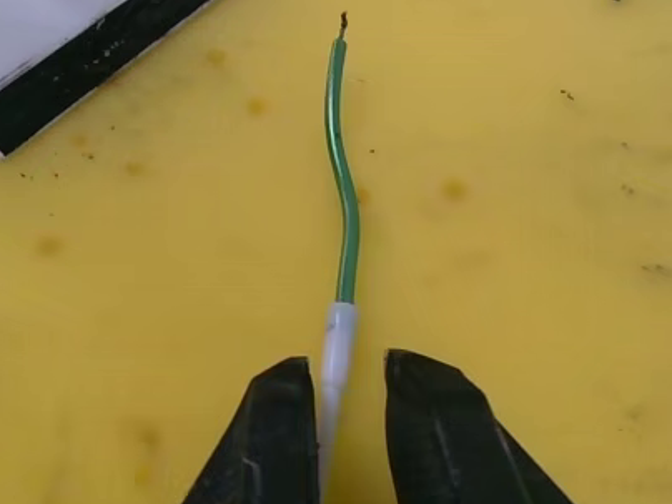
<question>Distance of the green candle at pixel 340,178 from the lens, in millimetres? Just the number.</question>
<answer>135</answer>
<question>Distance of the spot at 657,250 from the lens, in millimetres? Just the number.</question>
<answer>137</answer>
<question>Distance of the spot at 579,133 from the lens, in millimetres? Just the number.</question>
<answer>154</answer>
